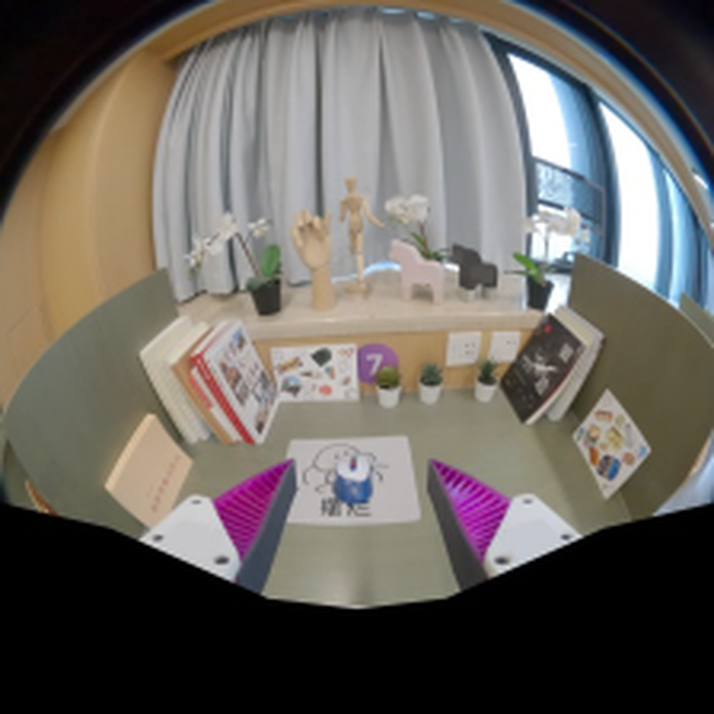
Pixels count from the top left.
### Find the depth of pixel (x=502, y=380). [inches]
27.4 in.

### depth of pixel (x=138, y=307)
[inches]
17.7 in.

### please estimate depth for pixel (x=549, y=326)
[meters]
0.574 m.

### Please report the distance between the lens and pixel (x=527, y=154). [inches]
29.9 in.

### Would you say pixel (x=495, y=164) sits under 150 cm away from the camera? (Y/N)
Y.

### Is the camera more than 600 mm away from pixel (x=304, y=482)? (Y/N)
N.

